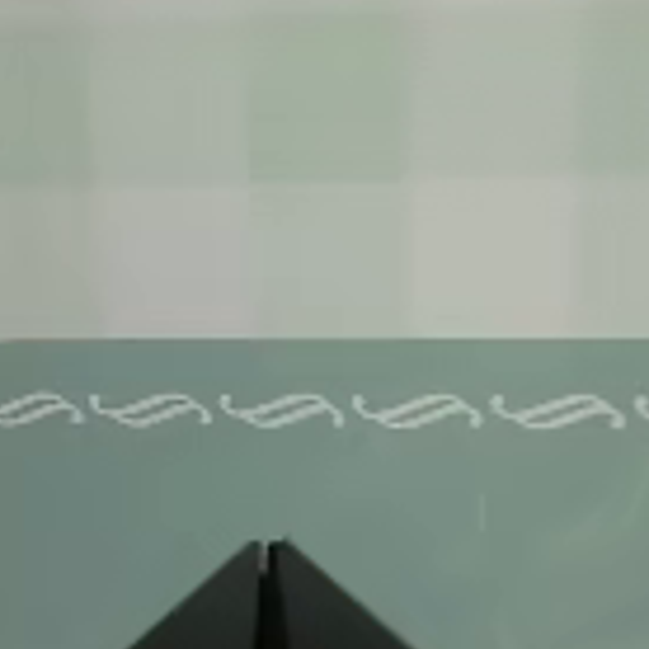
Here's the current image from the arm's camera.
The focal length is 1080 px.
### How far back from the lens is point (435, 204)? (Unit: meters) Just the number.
0.276

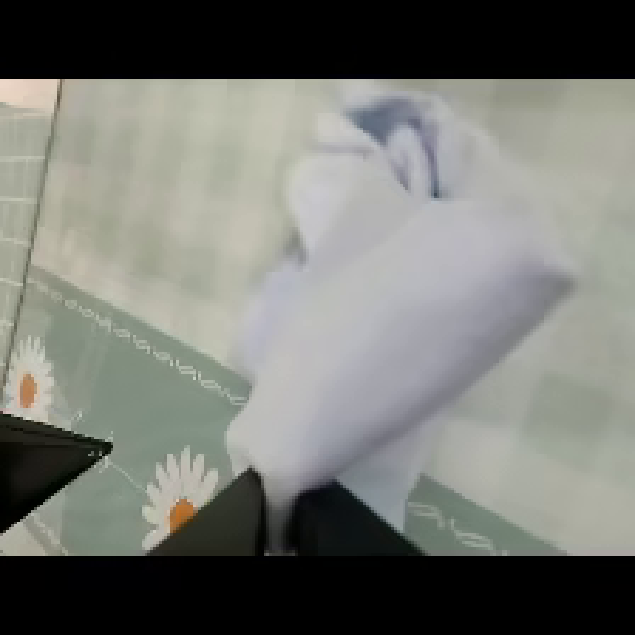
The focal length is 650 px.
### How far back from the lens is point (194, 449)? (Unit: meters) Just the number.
0.522

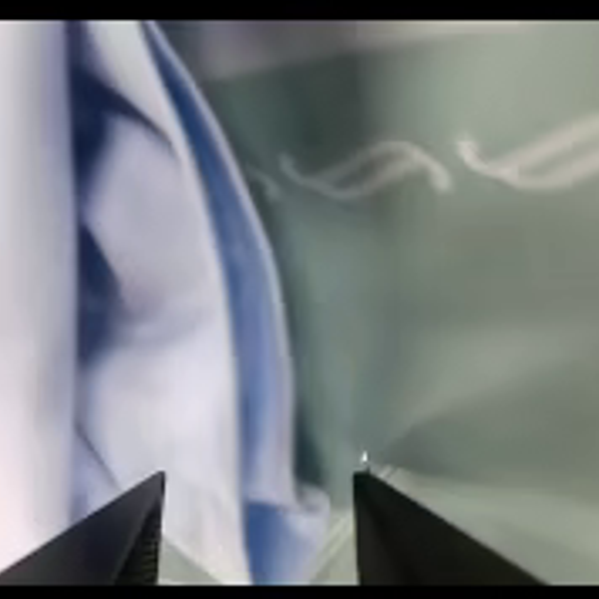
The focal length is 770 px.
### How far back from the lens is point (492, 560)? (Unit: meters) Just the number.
0.143

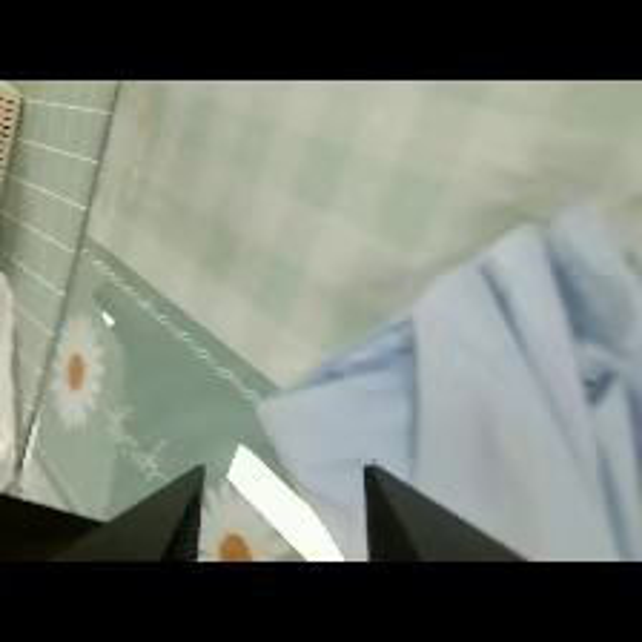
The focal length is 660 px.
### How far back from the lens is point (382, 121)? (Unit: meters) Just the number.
0.379

